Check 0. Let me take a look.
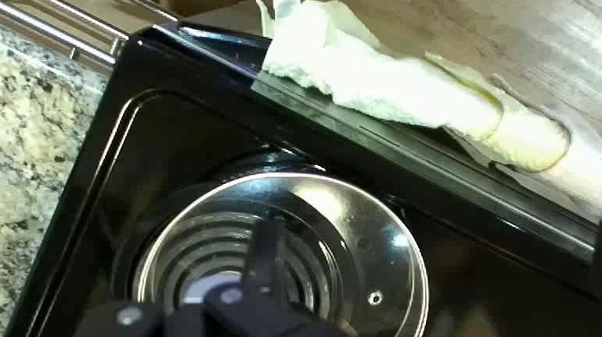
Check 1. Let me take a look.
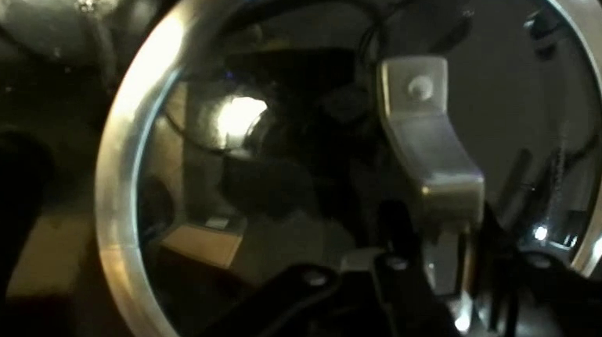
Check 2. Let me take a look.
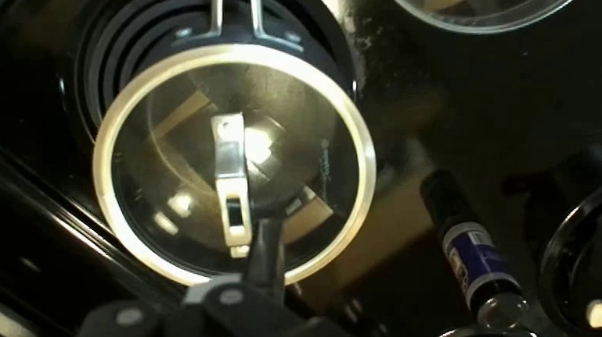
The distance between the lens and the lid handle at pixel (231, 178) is 31.9 centimeters.
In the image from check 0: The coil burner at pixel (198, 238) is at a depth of 41.6 centimeters.
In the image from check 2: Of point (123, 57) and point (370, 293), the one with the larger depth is point (370, 293).
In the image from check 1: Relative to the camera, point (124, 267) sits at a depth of 17.7 centimeters.
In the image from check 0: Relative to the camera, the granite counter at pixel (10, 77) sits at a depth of 44.6 centimeters.
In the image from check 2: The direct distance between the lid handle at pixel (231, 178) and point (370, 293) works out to 31.1 centimeters.
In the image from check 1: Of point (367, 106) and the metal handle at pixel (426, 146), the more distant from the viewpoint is point (367, 106).
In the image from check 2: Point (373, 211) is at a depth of 53.4 centimeters.
